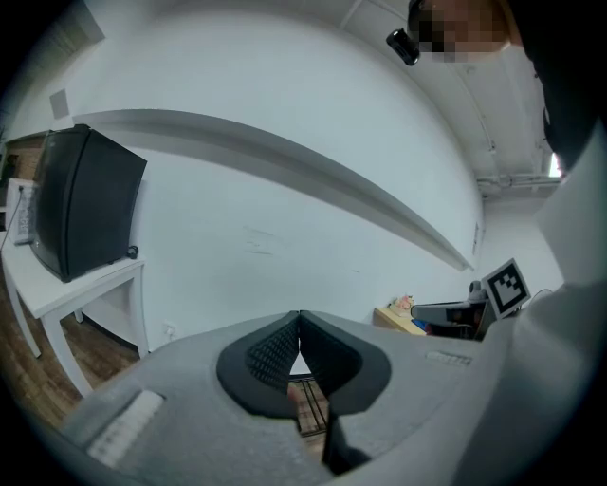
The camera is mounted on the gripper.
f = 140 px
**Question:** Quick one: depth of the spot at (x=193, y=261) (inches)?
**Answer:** 24.6 in.

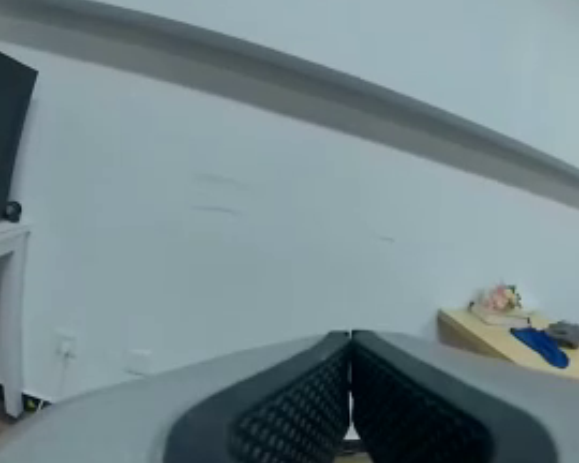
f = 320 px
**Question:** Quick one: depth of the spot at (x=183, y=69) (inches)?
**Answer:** 39.5 in.

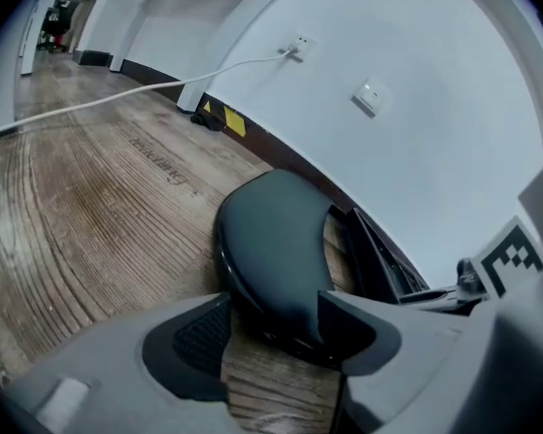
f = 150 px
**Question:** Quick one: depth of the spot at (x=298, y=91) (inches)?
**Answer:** 14.1 in.

